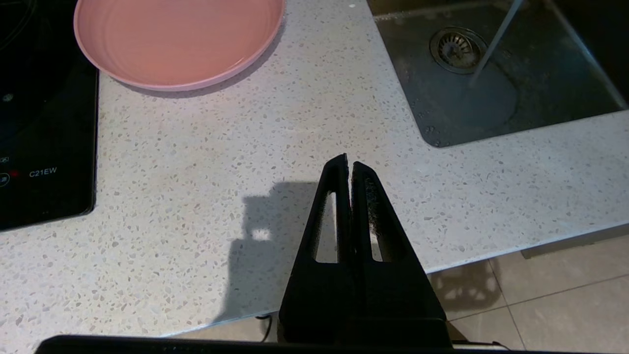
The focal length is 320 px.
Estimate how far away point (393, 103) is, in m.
0.318
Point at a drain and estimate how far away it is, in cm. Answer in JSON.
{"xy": [454, 44], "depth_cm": 64.2}
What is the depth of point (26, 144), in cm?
28.8
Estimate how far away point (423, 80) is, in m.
0.606
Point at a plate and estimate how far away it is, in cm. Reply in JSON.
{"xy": [177, 41], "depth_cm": 33.6}
